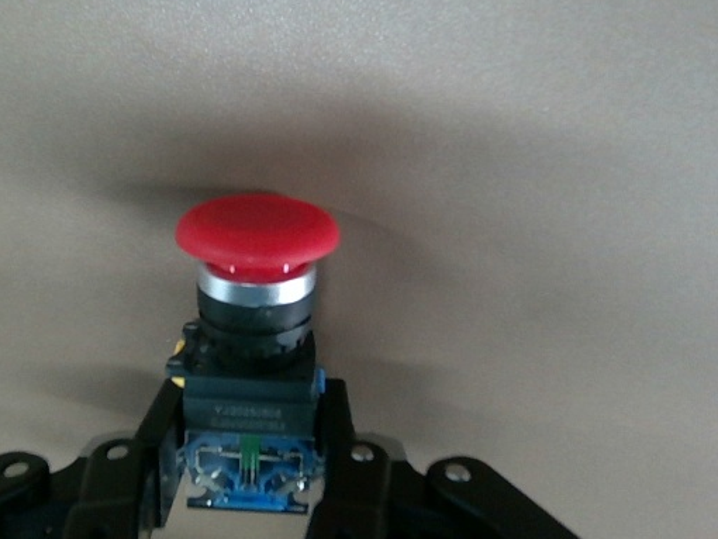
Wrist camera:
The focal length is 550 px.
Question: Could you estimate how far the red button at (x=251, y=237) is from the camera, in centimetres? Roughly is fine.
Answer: 12

